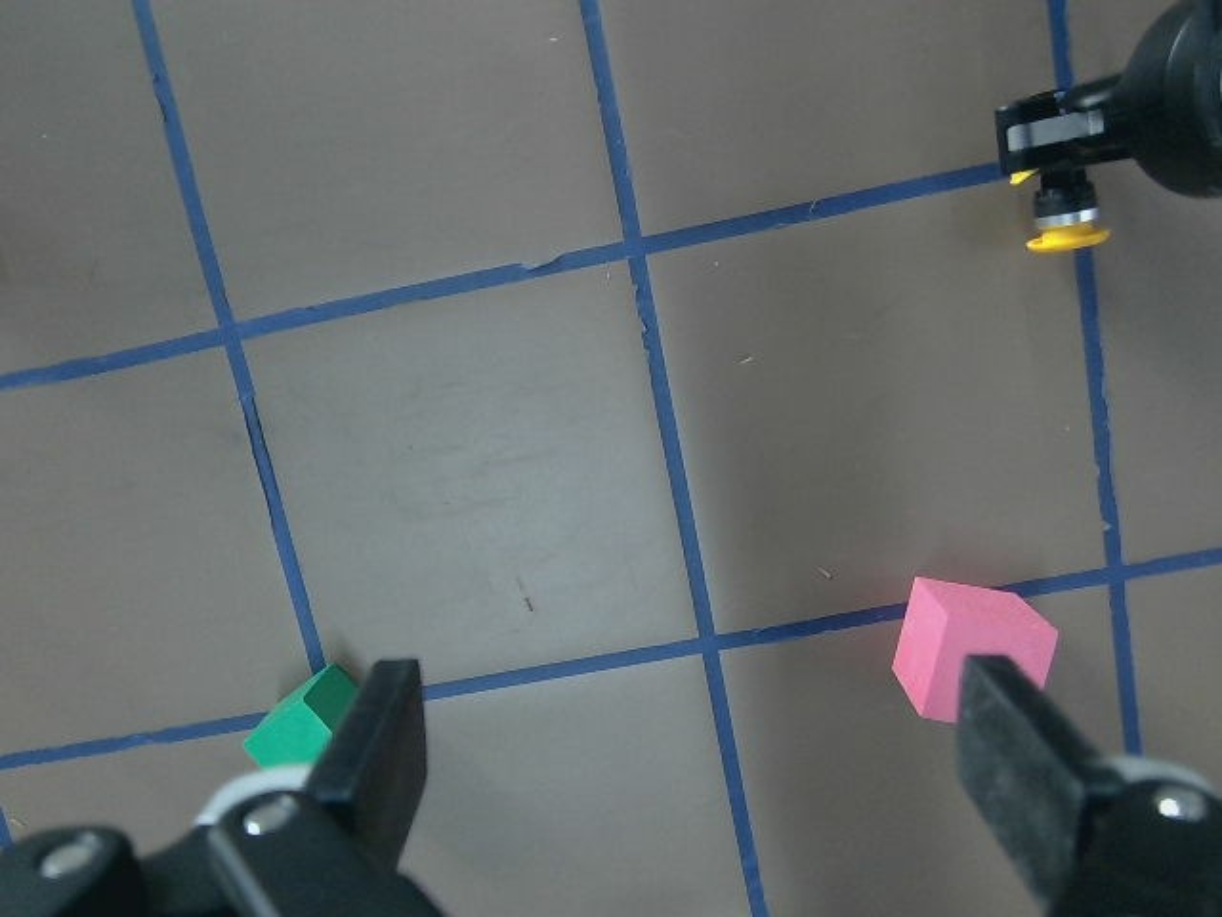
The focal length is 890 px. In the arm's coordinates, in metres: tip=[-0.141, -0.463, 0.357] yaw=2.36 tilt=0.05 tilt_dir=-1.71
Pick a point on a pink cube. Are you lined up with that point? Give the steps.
Pink cube: at (957, 621)
Where the gripper would land: (679, 419)
Error right in the image ≈ 0.141 m
Error up in the image ≈ -0.100 m
Image right, in the arm's axes = (cos(yaw), sin(yaw)) = (cos(2.36), sin(2.36)) = (-0.710, 0.704)
Image up, in the arm's axes = (-sin(yaw), cos(yaw)) = (-0.704, -0.710)
Move = error right × image right + error up × image up = 0.141 × (-0.710, 0.704) + (-0.100) × (-0.704, -0.710) = (-0.030, 0.170) m
Target = tip + move = (-0.141, -0.463) + (-0.030, 0.170) = (-0.171, -0.293) m
Length of the move = √((-0.030)² + 0.170²) = 0.173 m
Lined up (within 0.02 m)? 0.173 ≥ 0.02, so no
